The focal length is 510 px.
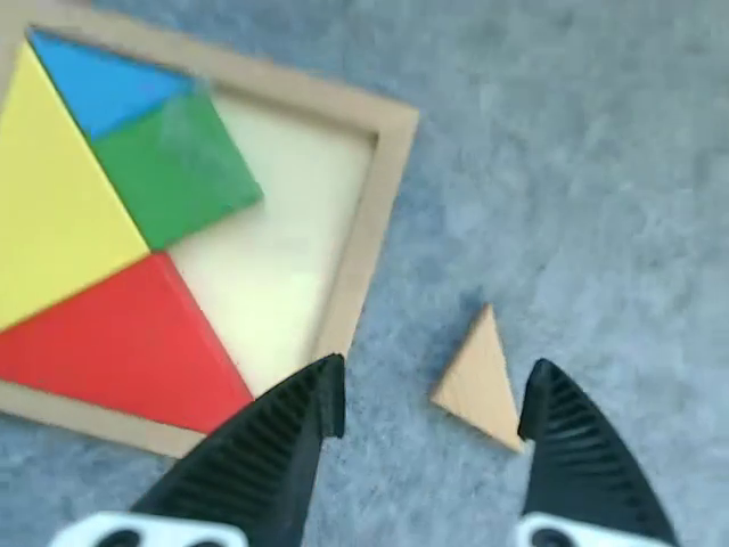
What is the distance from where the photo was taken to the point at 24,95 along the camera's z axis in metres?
0.14

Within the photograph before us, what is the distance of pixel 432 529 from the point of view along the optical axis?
167mm

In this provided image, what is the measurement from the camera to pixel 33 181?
143mm

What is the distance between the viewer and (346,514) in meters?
0.17

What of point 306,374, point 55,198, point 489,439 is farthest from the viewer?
point 489,439

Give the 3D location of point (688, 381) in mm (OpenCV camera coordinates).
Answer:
(102, 35, 169)

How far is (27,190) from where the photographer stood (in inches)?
5.62

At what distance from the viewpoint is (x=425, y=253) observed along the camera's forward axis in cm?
16.1

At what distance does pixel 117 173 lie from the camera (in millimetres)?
144

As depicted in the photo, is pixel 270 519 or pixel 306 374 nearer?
pixel 270 519

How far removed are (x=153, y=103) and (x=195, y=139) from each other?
0.01 meters

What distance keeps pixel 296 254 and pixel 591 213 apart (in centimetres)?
9.4

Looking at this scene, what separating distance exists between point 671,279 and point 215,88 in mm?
152

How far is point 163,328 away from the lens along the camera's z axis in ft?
0.48

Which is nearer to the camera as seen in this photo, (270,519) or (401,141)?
(270,519)

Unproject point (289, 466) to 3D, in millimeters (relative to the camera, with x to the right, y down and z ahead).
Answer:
(-15, 34, 90)

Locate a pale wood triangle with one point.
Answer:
(481, 383)

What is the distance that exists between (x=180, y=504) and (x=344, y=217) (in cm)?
9.5
